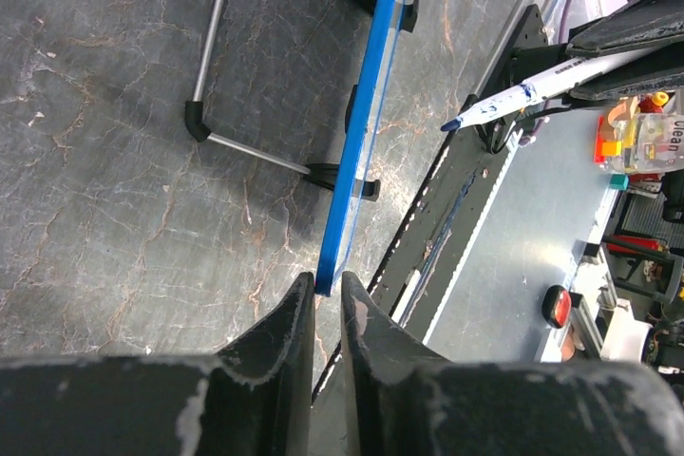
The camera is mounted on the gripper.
Say whether the arm needs to shift left or right to align with the marker at column 579, row 70.

right

By how much should the gripper move forward to bring its tips level with the marker at column 579, row 70 (centimeters)? Roughly is fine.

~6 cm

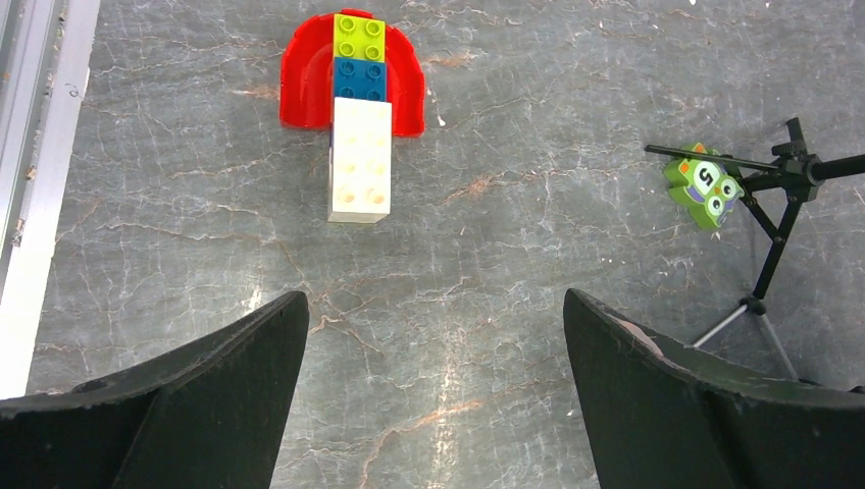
Say whether the arm needs to shift left or right to align with the green owl toy.

right

By how much should the gripper move forward to bring its tips level with the green owl toy (centimeters)? Roughly is fine.

~20 cm

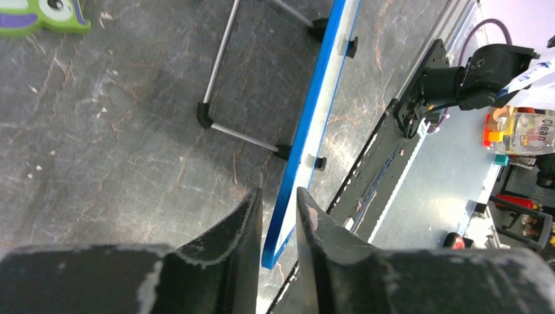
Say whether the arm needs to shift left or right to align with the owl sticker.

left

By how much should the gripper move forward to bring its tips level with the owl sticker (centimeters)? Roughly is fine.

~10 cm

